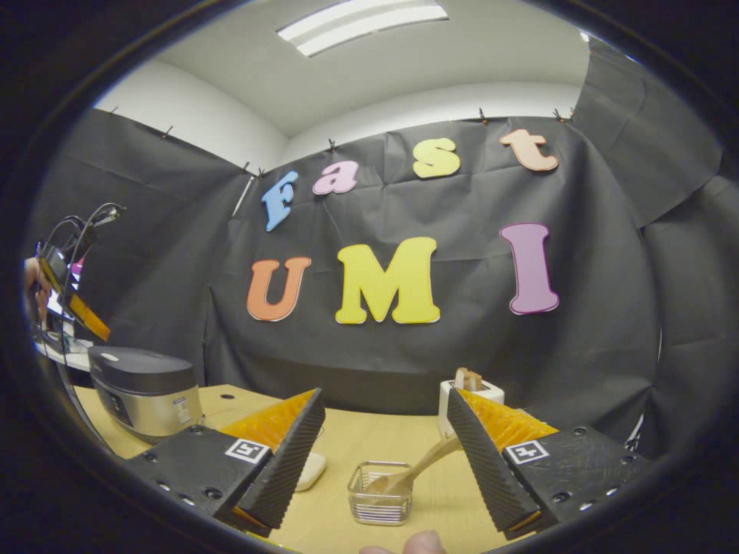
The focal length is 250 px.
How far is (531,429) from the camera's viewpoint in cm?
7.4

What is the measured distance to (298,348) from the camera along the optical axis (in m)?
0.870

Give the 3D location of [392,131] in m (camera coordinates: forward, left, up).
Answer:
(1.152, -0.110, 0.897)

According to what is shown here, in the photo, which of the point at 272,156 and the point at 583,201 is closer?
the point at 583,201

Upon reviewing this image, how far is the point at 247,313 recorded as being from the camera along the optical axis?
1051 mm

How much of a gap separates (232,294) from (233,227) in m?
0.517

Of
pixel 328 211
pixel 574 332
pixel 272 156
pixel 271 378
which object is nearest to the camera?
pixel 574 332

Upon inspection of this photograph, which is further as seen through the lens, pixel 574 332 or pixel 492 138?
pixel 492 138

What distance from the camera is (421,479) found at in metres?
0.303

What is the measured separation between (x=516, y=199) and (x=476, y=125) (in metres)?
0.579

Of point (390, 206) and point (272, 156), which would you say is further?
point (272, 156)

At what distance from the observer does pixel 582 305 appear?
0.549 metres

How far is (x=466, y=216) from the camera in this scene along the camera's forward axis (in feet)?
2.625

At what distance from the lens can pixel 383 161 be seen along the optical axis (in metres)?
1.072

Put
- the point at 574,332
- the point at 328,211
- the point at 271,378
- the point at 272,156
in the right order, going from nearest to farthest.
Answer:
the point at 574,332 < the point at 271,378 < the point at 328,211 < the point at 272,156

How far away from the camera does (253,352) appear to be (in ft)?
3.096

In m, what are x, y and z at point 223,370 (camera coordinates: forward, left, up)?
(1.000, 0.721, -0.490)

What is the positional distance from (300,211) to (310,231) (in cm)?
17.8

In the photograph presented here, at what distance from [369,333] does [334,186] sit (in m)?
0.803

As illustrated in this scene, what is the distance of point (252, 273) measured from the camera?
45.32 inches

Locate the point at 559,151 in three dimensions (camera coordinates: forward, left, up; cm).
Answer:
(70.2, -76.0, 62.0)

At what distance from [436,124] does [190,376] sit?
147.6 centimetres

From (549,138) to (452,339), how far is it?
1.073 meters
